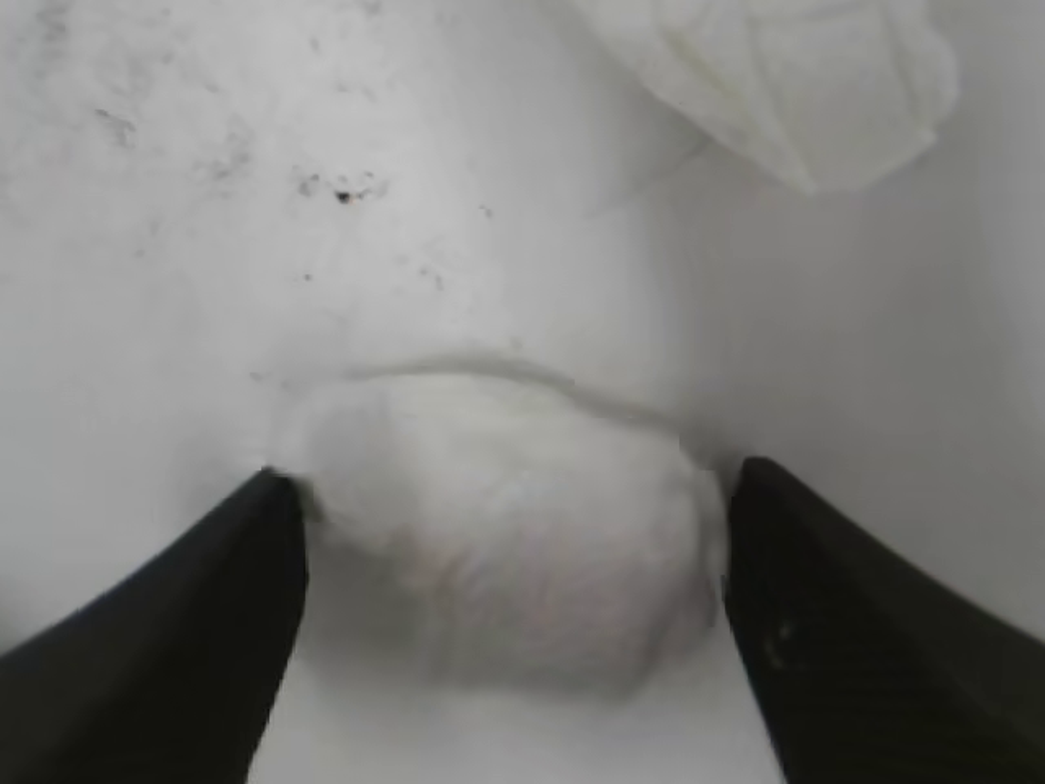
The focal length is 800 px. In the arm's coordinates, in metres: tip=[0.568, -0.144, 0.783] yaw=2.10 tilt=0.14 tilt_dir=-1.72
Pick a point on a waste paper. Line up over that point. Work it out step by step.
Waste paper: pixel (515, 530)
Where the gripper would land: (518, 530)
Error right in the picture ≈ 0.000 m
Error up in the picture ≈ 0.006 m
Picture right, in the arm's axes = (cos(yaw), sin(yaw)) = (cos(2.10), sin(2.10)) = (-0.505, 0.863)
Picture up, in the arm's axes = (-sin(yaw), cos(yaw)) = (-0.863, -0.505)
Move = error right * picture right + error up * picture up = 0.000 * (-0.505, 0.863) + 0.006 * (-0.863, -0.505) = (-0.005, -0.003) m
Goal = tip + move = (0.568, -0.144) + (-0.005, -0.003) = (0.563, -0.147) m
Distance to move = sqrt((-0.005)^2 + (-0.003)^2) = 0.006 m
Lined up to begin with (within 0.02 m)? 0.006 < 0.02, so yes
